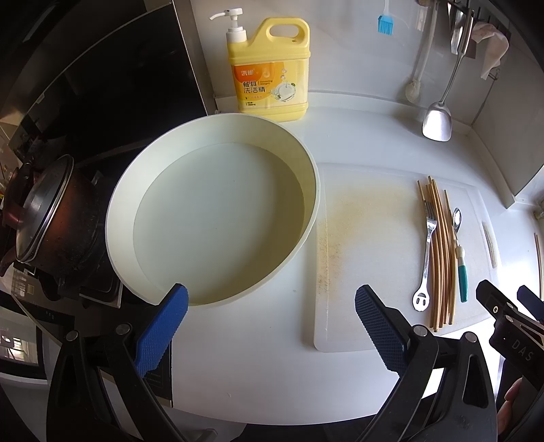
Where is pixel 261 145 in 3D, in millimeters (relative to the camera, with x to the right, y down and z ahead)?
(-17, -132, 316)

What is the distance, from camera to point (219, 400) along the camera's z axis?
188 mm

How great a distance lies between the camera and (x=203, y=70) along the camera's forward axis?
1.022ft

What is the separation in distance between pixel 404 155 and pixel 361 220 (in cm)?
20.0

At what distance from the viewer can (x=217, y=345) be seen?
222 millimetres

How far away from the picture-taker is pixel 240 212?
27.3 centimetres

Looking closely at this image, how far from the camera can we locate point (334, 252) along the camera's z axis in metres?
0.252

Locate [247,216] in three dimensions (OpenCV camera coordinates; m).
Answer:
(-0.032, -0.014, 0.270)

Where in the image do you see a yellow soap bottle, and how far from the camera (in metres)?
[270,78], 0.289 metres

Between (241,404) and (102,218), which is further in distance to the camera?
(102,218)

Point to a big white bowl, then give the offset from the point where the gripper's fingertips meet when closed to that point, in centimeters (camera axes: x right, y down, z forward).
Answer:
(135, 190), offset (-22.0, -9.5, 15.1)

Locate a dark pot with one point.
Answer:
(57, 221)

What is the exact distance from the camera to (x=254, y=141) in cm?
31.9

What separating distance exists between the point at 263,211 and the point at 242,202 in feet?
0.106

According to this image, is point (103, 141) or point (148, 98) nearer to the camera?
point (148, 98)

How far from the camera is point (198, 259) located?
0.247 meters

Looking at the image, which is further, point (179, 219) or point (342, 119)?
point (342, 119)

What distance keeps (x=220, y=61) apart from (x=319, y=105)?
23.9 centimetres

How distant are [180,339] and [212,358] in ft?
0.163

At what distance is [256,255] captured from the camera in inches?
9.66
